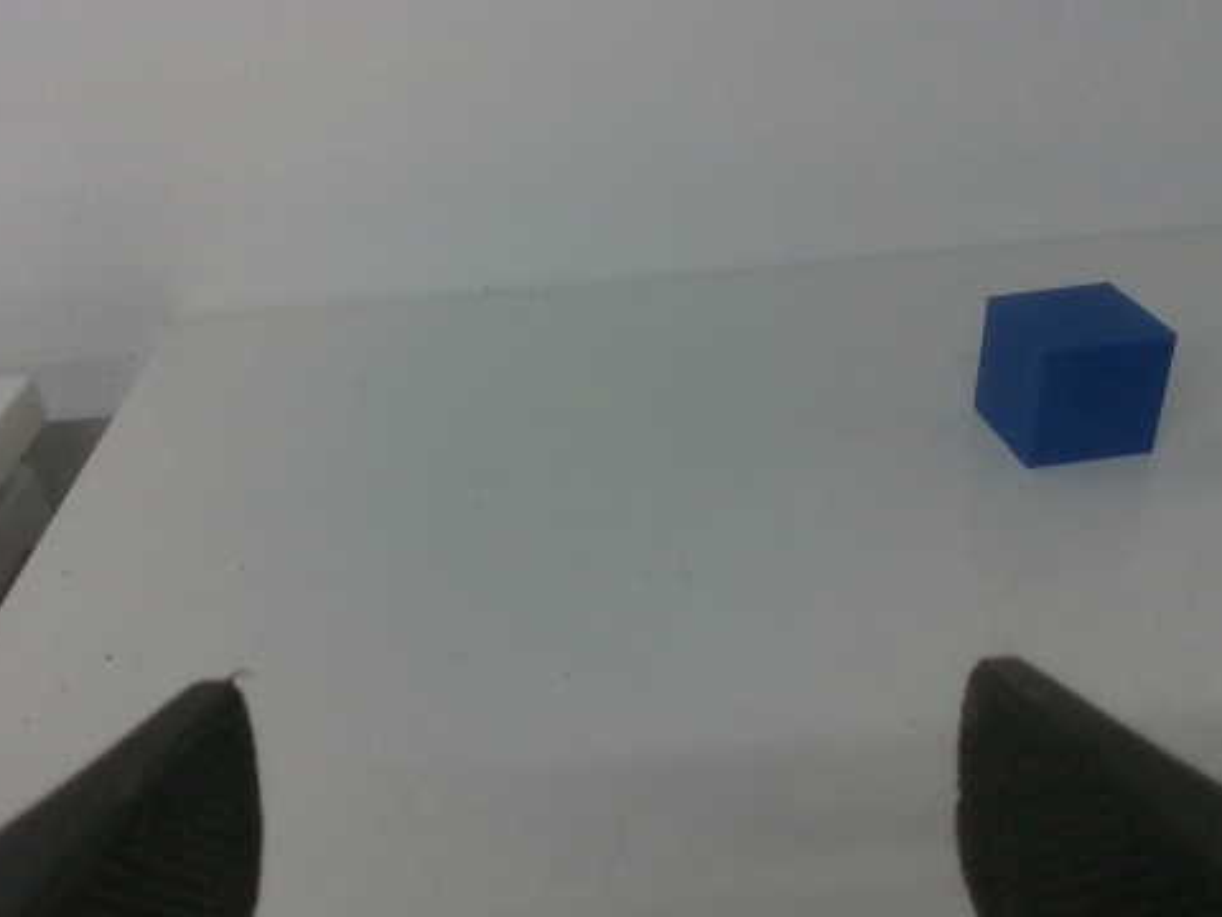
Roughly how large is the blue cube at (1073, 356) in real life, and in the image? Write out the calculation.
True size ≈ 6.6 cm
Edge pixels: (1066, 290), (1085, 459)
Size in the image = sqrt((1085 - 1066)^2 + (459 - 290)^2) = 170 px
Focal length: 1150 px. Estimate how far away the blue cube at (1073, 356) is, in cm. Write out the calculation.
Distance from the camera = focal length * true size / size in the image = 1150 * 6.6 / 170 = 44.6 cm
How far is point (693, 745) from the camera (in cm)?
33.2
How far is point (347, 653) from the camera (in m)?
0.378
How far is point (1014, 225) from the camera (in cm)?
60.9
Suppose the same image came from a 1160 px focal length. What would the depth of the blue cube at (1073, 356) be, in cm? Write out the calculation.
Distance from the camera = focal length * true size / size in the image = 1160 * 6.6 / 170 = 45.0 cm
